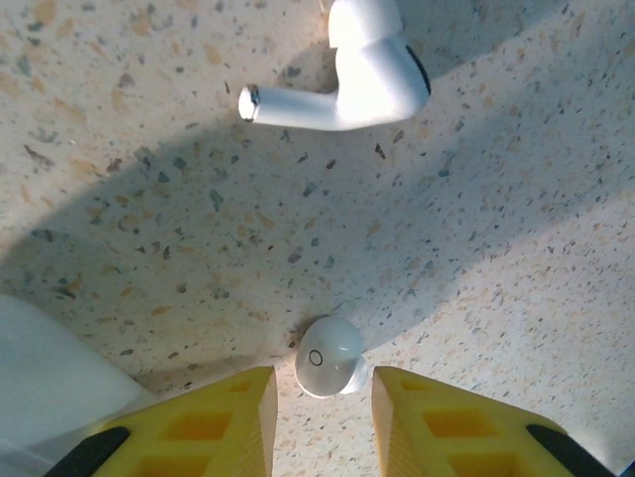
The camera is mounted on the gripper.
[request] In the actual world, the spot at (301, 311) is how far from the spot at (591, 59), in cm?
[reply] 9.9 centimetres
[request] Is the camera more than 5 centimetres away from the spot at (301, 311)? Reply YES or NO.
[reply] YES
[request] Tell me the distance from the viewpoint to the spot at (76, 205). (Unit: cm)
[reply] 6.6 centimetres
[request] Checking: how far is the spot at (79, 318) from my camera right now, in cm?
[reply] 7.5 centimetres
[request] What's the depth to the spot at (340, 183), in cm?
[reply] 8.5 centimetres
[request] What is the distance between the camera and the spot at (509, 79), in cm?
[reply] 9.1 centimetres
